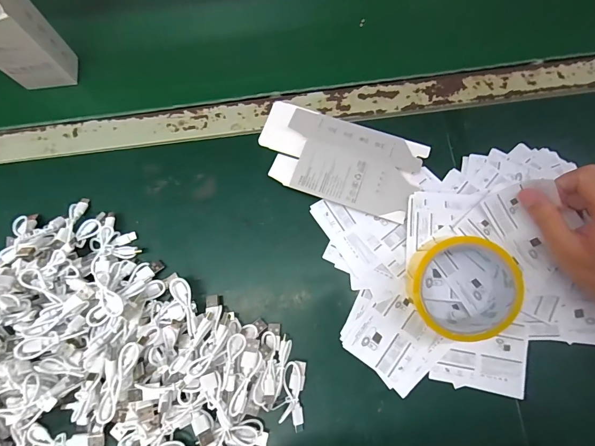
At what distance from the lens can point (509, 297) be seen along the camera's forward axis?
0.994 feet

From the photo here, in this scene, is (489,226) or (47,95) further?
(47,95)

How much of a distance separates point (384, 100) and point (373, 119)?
0.092 ft

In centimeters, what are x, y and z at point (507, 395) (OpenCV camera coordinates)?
(20.3, 16.7, 33.0)

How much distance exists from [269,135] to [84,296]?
0.814ft

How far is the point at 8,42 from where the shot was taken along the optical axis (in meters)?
0.38

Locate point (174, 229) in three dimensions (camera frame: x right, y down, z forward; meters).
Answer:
(-0.133, 0.006, 0.390)

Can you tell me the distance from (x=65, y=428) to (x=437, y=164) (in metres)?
0.45

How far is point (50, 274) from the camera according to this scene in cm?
35.2

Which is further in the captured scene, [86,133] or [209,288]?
[86,133]

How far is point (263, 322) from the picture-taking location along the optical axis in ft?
1.18

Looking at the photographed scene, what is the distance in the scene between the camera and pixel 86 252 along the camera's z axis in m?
0.39

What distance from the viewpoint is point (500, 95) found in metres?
0.40

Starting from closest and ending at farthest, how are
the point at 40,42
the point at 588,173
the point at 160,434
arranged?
the point at 588,173 → the point at 160,434 → the point at 40,42

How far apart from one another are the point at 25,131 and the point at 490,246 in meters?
0.52

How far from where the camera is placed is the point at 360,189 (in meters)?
0.38

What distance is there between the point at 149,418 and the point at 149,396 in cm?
1.8

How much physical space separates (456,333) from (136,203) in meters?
0.35

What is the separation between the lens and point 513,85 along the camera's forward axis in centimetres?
40.3

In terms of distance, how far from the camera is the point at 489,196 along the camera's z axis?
34.1cm

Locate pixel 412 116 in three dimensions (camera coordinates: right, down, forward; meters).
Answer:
(0.136, -0.125, 0.406)

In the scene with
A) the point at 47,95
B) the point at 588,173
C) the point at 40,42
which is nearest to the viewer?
the point at 588,173

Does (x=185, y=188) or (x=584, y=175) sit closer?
(x=584, y=175)
